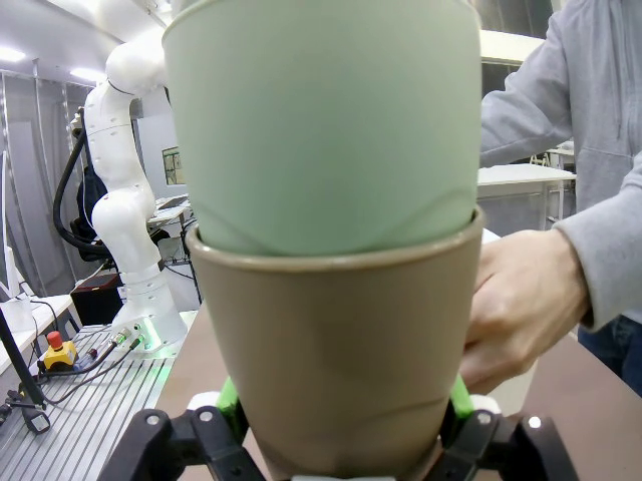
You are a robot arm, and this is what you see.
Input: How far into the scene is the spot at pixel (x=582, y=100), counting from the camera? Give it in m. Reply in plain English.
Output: Depth: 0.439 meters.
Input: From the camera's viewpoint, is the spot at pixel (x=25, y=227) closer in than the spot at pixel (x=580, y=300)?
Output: No
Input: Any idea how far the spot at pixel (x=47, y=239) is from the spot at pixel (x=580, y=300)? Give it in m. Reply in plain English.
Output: About 4.379 meters, straight-line.
